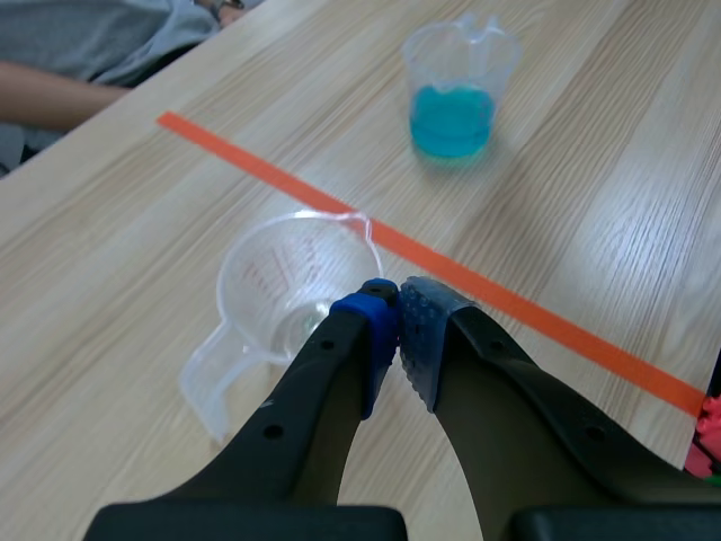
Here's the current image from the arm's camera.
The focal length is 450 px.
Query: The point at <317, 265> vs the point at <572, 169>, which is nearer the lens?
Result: The point at <317, 265>
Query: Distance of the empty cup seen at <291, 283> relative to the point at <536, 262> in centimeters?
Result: 19.3 centimeters
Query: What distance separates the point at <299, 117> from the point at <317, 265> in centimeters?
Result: 22.0 centimeters
